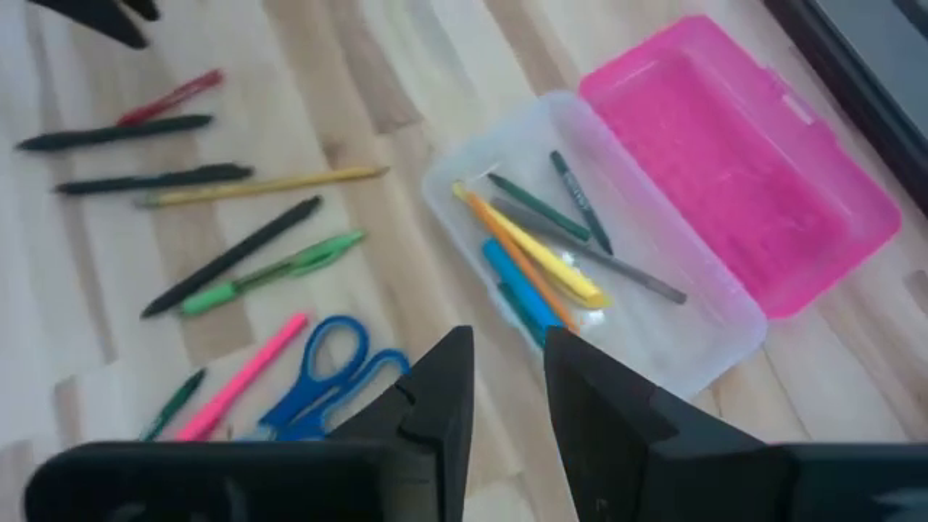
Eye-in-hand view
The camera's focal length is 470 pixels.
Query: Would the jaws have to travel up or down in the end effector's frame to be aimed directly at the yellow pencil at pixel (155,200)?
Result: down
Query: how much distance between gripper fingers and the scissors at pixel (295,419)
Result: 24.1 centimeters
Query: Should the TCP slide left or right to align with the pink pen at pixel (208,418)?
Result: left
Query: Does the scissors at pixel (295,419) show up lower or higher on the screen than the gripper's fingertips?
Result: lower
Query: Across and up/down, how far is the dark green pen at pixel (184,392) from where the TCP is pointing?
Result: left by 19.5 centimeters and down by 13.1 centimeters
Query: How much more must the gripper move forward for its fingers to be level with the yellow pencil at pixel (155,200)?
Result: 24.4 centimeters
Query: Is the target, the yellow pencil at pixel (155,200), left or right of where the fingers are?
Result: left
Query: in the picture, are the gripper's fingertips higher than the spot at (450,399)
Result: yes
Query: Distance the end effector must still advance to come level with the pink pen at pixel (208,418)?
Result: 14.9 centimeters
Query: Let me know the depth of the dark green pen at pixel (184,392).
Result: 30.7 centimeters
